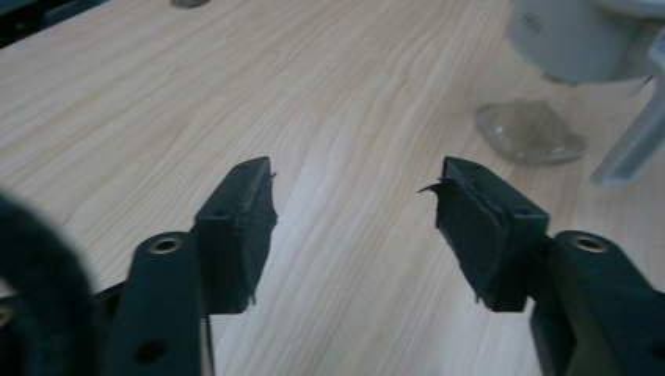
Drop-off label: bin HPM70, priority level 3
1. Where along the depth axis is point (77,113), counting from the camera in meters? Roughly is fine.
0.28
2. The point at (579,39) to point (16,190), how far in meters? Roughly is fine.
0.35
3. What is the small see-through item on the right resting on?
It is resting on the light wood-grain surface.
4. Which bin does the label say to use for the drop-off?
The label says to use bin HPM70.
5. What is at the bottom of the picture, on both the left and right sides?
Black gripper fingers
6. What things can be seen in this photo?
A wood-grain surface, two dark gripper fingers, a grey object, a small clear item
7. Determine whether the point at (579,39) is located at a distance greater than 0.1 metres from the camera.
yes
